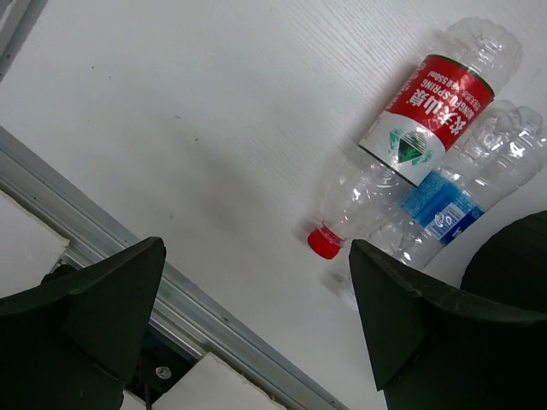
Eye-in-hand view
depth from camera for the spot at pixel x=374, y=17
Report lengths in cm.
29.1

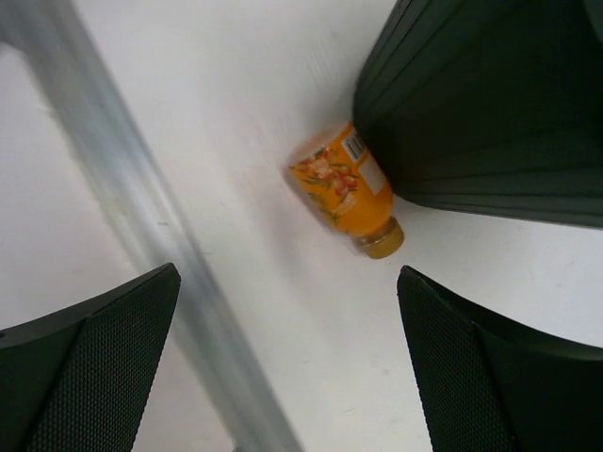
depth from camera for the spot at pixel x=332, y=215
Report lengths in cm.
29.7

